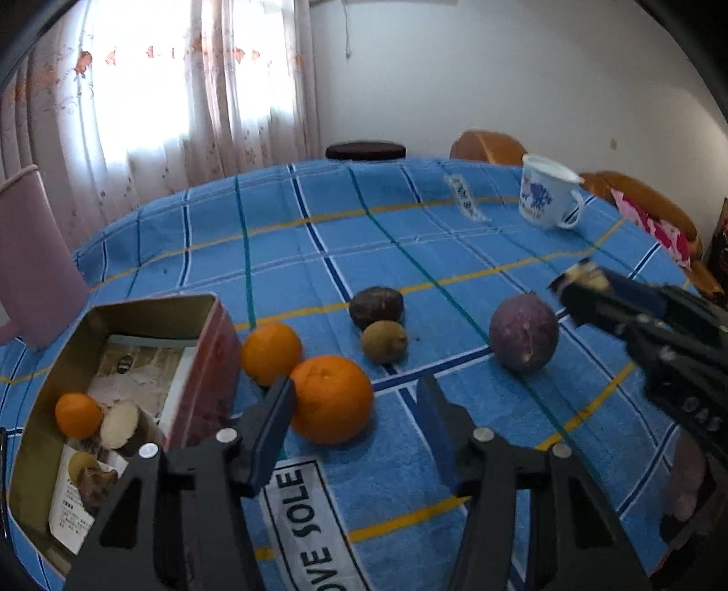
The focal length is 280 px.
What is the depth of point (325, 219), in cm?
32.9
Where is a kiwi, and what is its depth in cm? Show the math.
Position in the image: (385, 341)
Edges: (361, 343), (407, 343)
Size in the image = 407 − 361 = 46 px
True size ≈ 2.9 cm
Distance from the camera = focal length × true size / size in the image = 280 × 2.9 / 46 = 17.7 cm
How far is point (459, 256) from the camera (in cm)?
27.2
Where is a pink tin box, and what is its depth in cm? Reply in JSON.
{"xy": [213, 350], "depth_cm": 14.0}
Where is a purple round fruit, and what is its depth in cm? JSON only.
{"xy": [523, 339], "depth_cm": 13.9}
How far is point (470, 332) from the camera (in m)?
0.194
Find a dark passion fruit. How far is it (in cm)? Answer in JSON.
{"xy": [377, 306], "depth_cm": 18.5}
